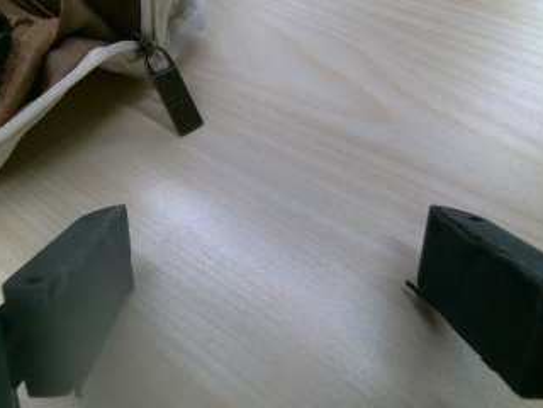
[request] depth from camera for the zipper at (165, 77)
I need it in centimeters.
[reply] 12.2
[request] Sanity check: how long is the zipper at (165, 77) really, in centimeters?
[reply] 3.4
